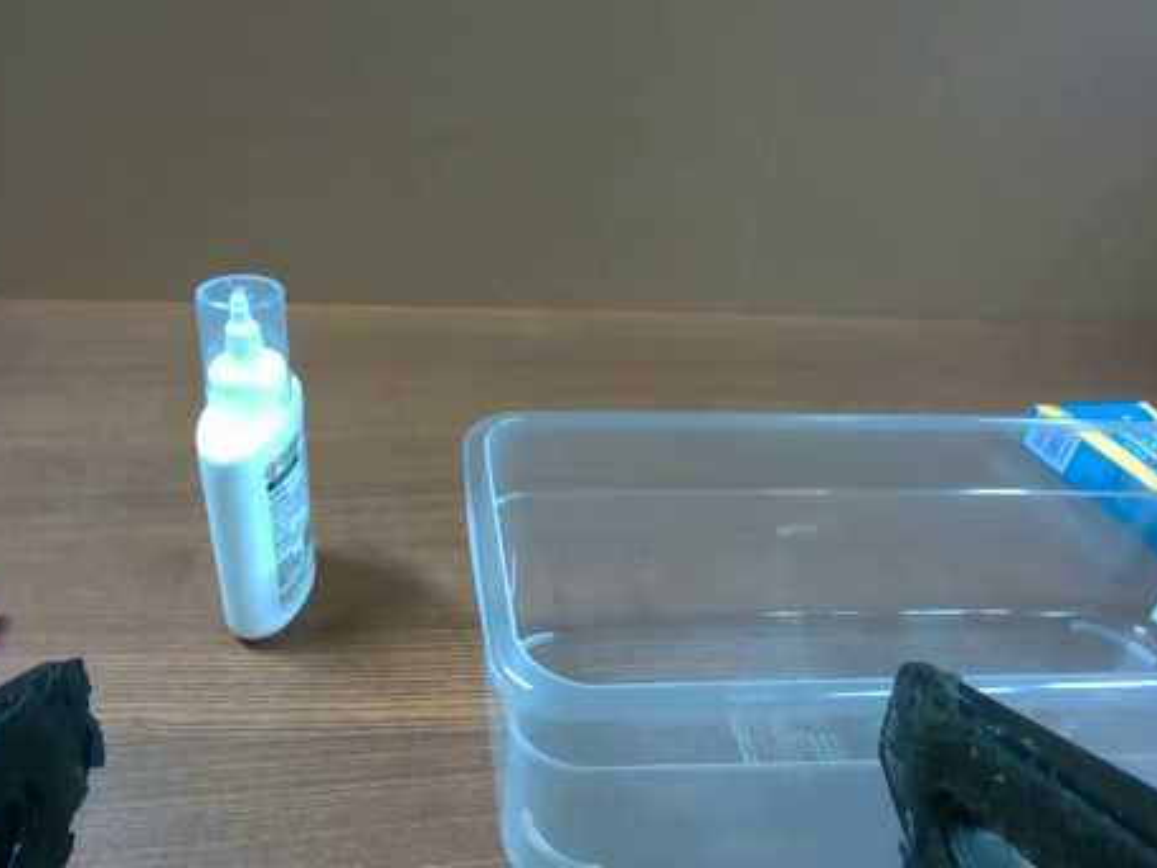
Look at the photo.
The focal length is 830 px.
Prompt: In the camera view, which way is the small white bottle from the container near (737, 559): left or right?
[A] left
[B] right
Response: [A] left

Prompt: Does the small white bottle have a width larger than 7 centimetres?
[A] No
[B] Yes
Response: [A] No

Prompt: in the picture, is the small white bottle down or up relative to the container near (737, 559)?
[A] up
[B] down
Response: [A] up

